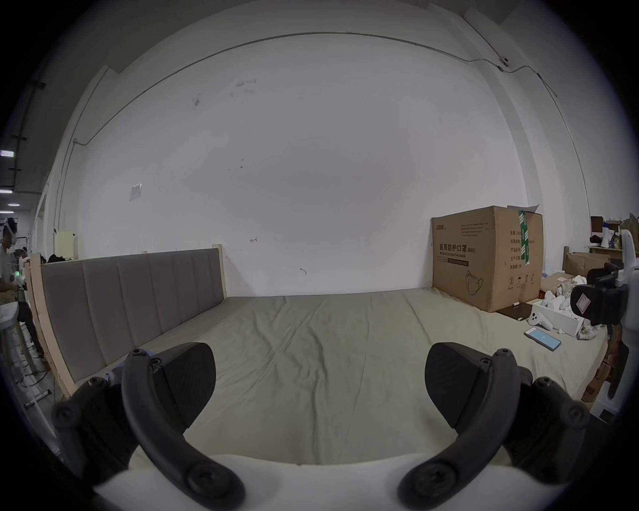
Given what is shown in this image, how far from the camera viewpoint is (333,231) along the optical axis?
1251mm

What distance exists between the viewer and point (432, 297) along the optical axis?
98.9 cm

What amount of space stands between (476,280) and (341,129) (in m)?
1.322

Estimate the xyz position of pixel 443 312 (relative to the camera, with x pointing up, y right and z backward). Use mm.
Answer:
(-265, 586, -748)

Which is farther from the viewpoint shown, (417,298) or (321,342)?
(417,298)

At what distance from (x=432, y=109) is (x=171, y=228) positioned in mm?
2468

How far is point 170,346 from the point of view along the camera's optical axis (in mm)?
519

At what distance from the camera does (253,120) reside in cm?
119.7

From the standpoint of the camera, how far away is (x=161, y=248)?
1.276m

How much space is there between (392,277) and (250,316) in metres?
0.951

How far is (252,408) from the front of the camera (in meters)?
0.309

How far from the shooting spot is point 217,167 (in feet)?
4.024

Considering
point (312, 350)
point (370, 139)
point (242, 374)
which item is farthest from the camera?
point (370, 139)

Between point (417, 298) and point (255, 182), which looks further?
point (255, 182)

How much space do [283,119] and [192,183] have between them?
87.9 centimetres

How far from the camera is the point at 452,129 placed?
112.5 centimetres

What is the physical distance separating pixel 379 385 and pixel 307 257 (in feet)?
3.181

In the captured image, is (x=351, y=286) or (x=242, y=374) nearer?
(x=242, y=374)

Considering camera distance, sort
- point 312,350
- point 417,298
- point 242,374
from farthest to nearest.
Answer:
point 417,298 > point 312,350 > point 242,374

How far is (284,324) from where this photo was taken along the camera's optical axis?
2.565ft

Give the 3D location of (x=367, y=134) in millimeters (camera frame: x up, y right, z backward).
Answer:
(901, 356, -1185)

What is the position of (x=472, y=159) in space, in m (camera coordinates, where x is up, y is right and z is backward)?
(0.834, 1.316, -1.142)

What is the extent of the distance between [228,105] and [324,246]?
1.507 metres
